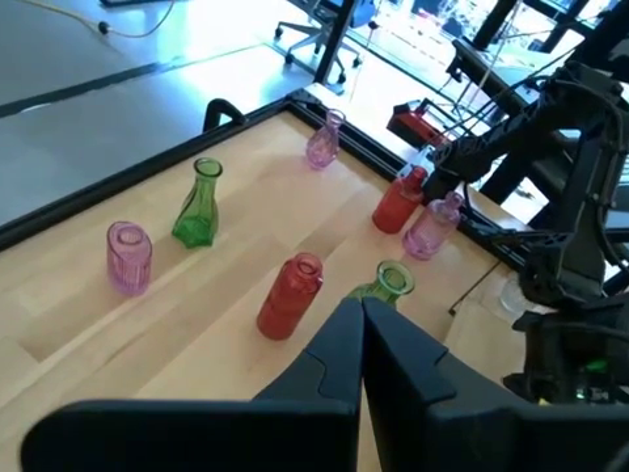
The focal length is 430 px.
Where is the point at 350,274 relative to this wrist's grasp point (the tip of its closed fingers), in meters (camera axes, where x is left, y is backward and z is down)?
(-0.046, -0.563, 0.041)

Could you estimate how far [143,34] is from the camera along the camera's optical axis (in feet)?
8.281

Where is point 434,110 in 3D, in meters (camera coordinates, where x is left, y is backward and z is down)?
(-0.644, -2.273, -0.672)

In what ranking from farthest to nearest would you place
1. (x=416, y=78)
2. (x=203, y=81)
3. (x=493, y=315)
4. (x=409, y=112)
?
(x=416, y=78), (x=203, y=81), (x=409, y=112), (x=493, y=315)

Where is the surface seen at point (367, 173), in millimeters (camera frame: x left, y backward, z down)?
(-109, -870, -127)

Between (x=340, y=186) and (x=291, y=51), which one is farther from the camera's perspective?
(x=291, y=51)

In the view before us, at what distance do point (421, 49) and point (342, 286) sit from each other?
3.163 m

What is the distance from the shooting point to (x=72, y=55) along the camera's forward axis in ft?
7.148

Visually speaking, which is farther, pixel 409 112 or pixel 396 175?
pixel 409 112

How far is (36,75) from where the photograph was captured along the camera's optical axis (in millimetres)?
1989

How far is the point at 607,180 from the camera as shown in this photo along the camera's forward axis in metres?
0.453

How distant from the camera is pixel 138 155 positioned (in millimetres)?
1867

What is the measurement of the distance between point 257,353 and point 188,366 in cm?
8.5

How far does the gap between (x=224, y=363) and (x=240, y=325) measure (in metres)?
0.056

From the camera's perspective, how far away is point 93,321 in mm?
485

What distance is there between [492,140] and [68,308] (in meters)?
0.655

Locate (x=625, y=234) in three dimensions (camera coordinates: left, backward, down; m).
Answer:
(-0.523, -0.701, -0.003)

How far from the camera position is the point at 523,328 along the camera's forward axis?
0.468m

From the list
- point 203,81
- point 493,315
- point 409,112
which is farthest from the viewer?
point 203,81

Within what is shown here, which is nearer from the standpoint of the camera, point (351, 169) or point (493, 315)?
point (493, 315)

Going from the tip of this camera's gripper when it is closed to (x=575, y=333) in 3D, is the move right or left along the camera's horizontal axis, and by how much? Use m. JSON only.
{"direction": "right", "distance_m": 0.233}

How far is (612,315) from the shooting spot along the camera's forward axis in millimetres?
369

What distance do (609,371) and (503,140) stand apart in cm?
41.2

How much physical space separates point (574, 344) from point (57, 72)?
7.890 feet

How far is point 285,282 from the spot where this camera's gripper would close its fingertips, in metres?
0.378

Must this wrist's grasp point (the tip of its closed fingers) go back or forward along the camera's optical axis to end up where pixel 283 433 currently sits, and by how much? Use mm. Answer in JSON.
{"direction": "back", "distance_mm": 75}

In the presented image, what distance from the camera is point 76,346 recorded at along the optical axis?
1.516 feet
